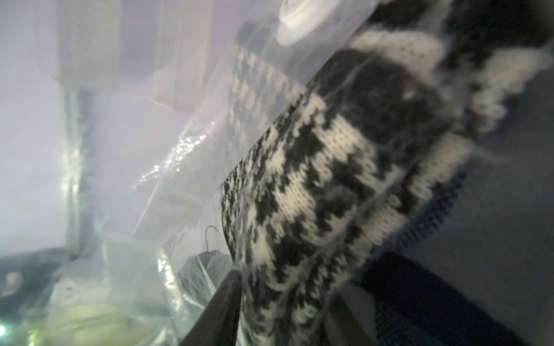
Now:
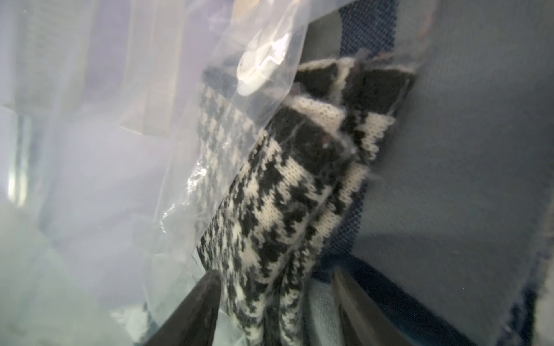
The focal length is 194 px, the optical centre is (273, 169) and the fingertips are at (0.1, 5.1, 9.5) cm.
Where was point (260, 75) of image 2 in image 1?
[315, 13]
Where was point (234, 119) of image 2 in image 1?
[266, 80]
